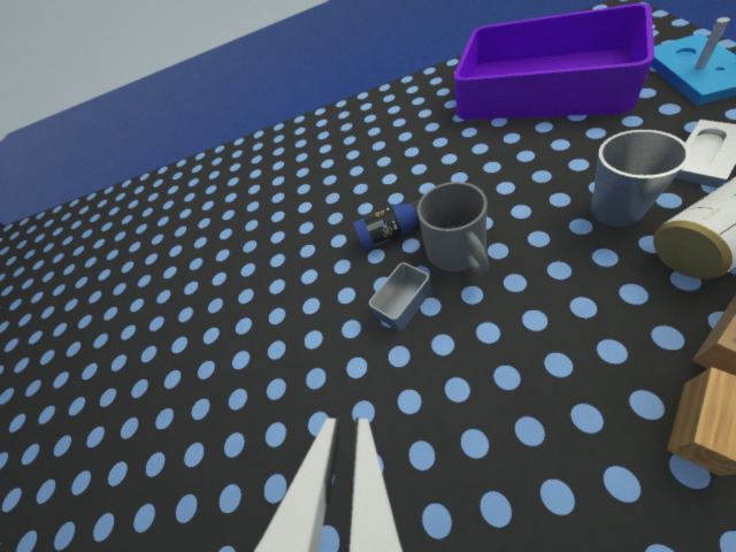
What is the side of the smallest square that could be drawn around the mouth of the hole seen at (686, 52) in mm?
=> 25
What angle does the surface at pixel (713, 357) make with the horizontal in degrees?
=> 90
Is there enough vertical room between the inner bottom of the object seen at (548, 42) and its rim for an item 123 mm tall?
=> no
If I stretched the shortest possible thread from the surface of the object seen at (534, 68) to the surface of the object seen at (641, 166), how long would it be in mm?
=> 161
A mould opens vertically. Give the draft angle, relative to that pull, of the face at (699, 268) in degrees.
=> 0
